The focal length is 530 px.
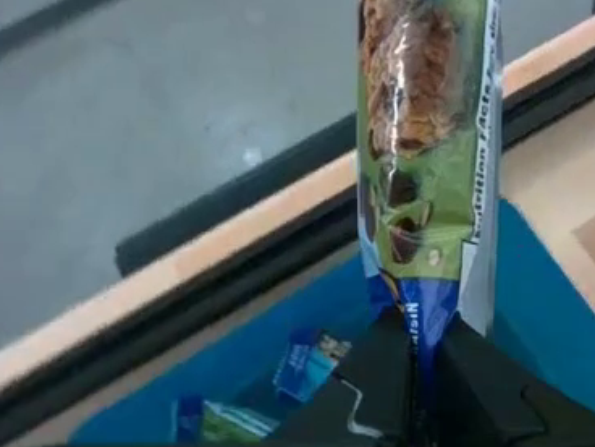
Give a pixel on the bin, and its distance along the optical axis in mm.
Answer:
(569, 355), 198 mm

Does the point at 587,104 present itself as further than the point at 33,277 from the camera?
No

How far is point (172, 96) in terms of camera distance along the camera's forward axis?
1329 millimetres

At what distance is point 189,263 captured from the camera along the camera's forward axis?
0.26 meters

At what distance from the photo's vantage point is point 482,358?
0.08 metres

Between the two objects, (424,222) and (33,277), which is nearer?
(424,222)

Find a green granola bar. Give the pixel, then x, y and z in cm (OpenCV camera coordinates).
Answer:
[426,122], at (2.4, -1.9, 9.6)

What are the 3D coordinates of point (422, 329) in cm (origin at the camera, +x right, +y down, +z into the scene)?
(2.2, 1.8, 8.9)

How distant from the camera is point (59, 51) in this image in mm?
1419

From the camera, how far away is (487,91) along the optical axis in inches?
3.79

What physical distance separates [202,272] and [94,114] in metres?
1.21

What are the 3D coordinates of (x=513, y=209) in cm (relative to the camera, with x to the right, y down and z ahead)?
(8.0, -0.5, 18.5)

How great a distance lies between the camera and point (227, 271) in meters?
0.26

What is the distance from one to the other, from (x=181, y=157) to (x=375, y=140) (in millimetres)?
1213

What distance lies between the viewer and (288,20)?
4.435ft

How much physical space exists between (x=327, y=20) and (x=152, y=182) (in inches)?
23.10

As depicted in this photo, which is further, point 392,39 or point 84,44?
point 84,44

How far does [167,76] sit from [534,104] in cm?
121.1

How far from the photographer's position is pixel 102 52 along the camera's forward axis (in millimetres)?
1399
